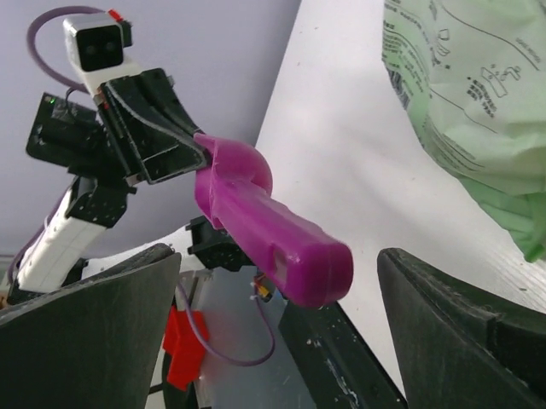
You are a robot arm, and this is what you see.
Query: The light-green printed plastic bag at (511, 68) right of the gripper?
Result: yep
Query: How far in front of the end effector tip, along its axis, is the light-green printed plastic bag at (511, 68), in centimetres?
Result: approximately 9.9 cm
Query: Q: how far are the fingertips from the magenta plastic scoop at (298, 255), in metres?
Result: approximately 0.039 m
